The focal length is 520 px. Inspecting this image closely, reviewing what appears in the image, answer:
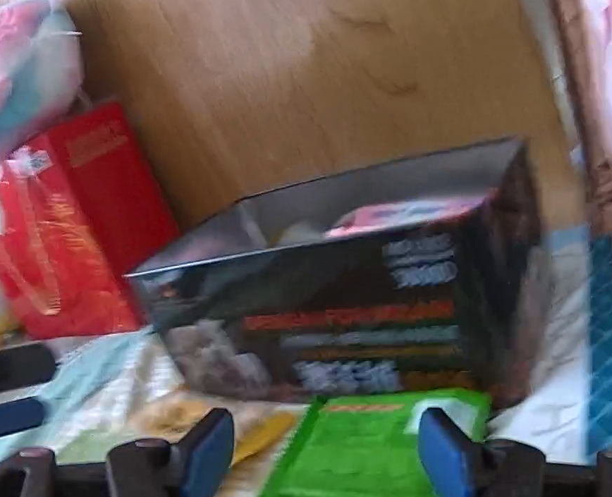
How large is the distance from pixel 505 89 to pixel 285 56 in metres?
0.162

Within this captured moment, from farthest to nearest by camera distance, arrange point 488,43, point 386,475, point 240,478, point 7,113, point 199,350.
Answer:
point 7,113
point 488,43
point 199,350
point 240,478
point 386,475

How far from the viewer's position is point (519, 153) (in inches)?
9.22

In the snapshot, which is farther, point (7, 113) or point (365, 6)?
point (7, 113)

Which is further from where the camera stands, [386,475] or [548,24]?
[548,24]

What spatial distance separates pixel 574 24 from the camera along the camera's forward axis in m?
0.280

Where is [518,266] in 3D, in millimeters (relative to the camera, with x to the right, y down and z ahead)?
(85, 6, 199)

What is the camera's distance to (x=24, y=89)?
0.378 meters

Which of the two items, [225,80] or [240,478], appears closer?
[240,478]

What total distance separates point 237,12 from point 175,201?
0.197 metres

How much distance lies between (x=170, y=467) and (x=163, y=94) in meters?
0.411

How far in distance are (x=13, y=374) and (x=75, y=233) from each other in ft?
0.813

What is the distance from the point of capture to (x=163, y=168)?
1.589ft

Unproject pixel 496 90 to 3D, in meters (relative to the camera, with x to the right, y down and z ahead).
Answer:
(0.130, -0.111, 0.336)

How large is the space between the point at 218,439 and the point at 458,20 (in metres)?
0.306

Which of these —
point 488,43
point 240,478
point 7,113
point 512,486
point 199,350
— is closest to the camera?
point 512,486

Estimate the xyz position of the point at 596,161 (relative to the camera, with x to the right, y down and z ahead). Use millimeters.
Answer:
(195, -63, 315)

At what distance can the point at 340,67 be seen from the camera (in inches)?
14.50

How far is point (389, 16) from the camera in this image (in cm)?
33.1

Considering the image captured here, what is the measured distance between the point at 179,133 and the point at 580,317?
36.4cm

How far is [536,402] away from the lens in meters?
0.185

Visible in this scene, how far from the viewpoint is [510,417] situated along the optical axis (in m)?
0.185

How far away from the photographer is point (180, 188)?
488 millimetres
